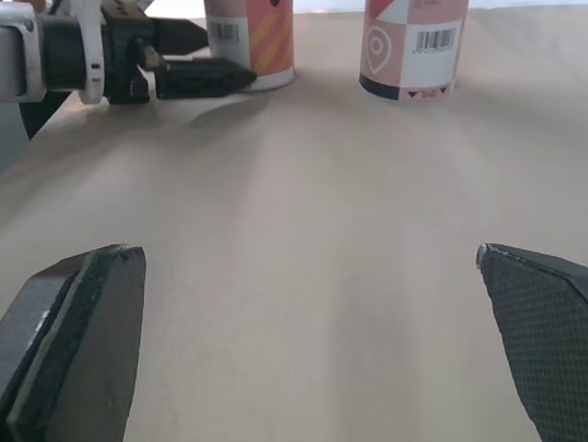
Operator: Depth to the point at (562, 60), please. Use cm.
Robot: 38.8 cm
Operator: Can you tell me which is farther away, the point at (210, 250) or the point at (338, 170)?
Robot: The point at (338, 170)
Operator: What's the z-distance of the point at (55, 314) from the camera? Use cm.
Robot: 6.4 cm
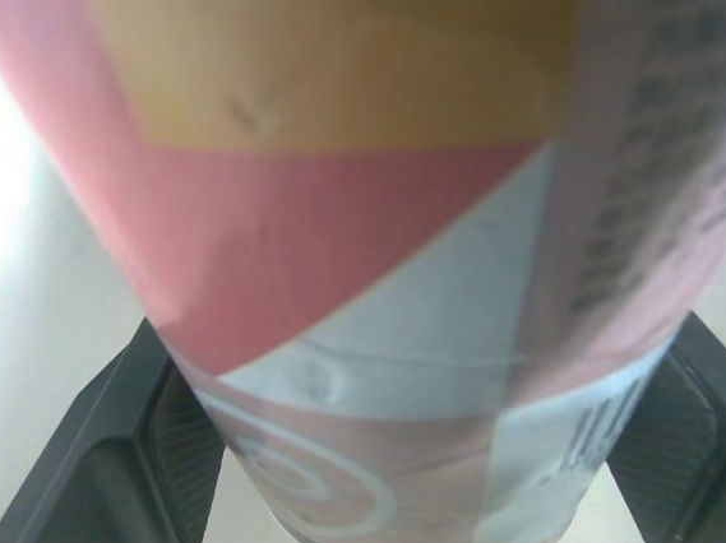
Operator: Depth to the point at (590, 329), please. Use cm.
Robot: 5.3 cm
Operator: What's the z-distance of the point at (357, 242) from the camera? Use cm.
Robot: 4.3 cm
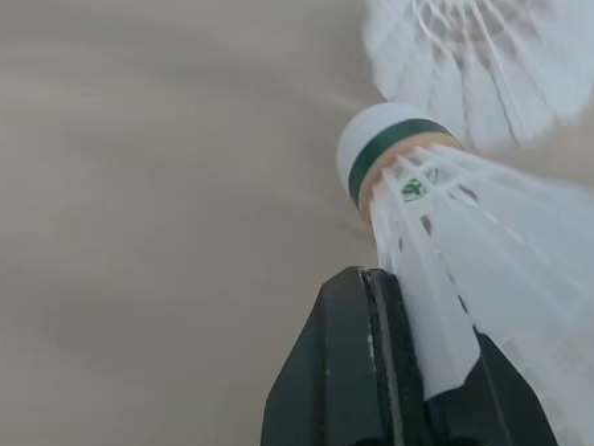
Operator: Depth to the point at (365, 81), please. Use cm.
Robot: 15.0 cm
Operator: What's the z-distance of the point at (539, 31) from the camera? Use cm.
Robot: 14.1 cm
